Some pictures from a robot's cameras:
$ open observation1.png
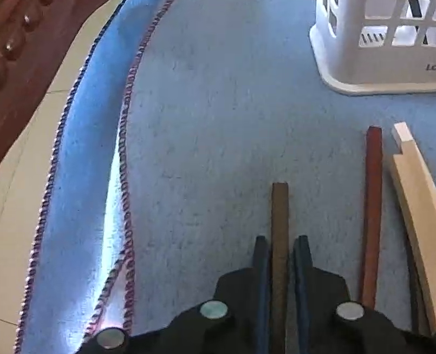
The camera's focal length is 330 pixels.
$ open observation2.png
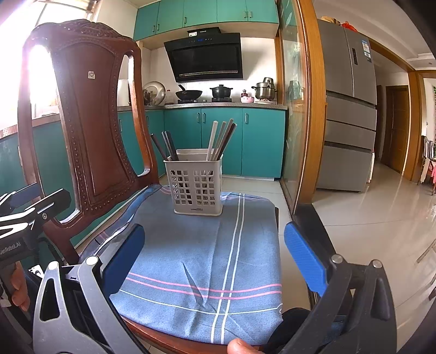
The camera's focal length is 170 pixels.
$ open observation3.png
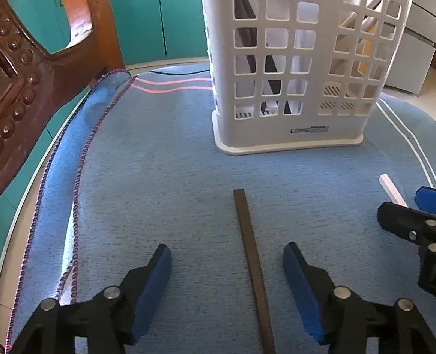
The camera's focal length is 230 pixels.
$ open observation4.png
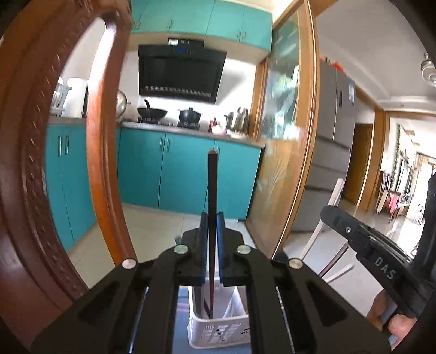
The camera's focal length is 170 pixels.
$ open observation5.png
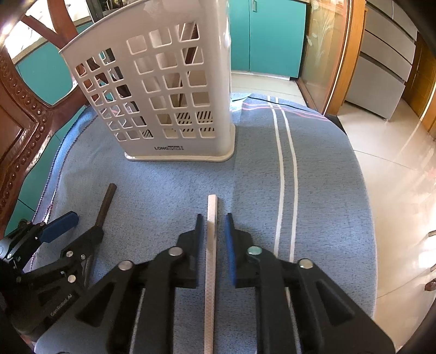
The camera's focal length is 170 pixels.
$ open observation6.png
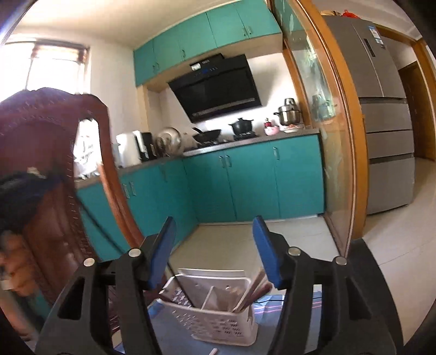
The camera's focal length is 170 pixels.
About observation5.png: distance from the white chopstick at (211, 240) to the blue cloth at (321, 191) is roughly 10 centimeters
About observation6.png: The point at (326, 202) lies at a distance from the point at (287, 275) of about 150 centimeters.
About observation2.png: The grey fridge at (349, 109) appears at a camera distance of 113 centimeters.
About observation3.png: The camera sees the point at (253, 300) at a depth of 10 centimeters.
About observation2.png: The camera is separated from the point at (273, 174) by 171 centimeters.
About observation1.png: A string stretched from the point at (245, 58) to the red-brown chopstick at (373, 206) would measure 10 centimeters.
